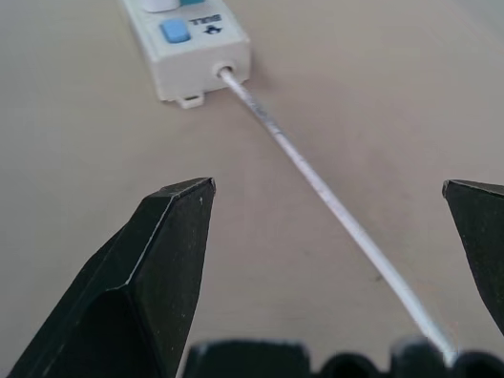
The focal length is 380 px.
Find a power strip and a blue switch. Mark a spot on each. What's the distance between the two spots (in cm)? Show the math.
Power strip: pixel (196, 39), depth ≈ 21.6 cm
Blue switch: pixel (175, 29), depth ≈ 21.4 cm
Difference in the image plane ≈ 1.3 cm
Depth difference = 21.6 - 21.4 = 0.2 cm
Total distance = sqrt(difference in the image plane^2 + depth difference^2) = sqrt(1.3^2 + 0.2^2) = 1.3 cm
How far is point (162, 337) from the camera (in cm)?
6.6
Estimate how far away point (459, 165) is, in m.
0.23
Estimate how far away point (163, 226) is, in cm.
6.9
